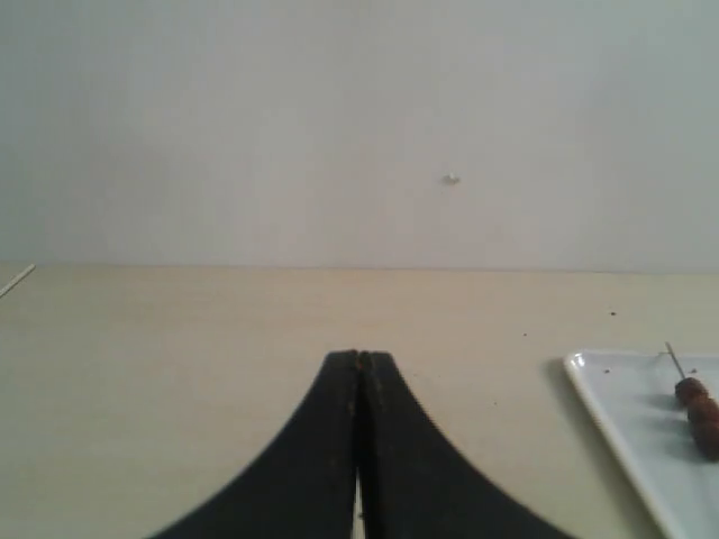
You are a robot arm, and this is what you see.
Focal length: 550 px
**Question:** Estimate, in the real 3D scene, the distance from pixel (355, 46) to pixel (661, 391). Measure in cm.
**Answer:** Looks like 43.6 cm.

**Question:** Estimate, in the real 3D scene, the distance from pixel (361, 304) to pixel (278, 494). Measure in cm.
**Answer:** Looks like 55.6 cm.

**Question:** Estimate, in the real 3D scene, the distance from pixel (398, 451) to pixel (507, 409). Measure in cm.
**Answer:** Looks like 41.8 cm.

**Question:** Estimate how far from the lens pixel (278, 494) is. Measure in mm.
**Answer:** Pixel (278, 494) sits about 67 mm away.

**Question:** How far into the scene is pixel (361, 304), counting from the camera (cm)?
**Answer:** That's 62.1 cm.

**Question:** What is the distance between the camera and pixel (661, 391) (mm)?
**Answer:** Roughly 491 mm.

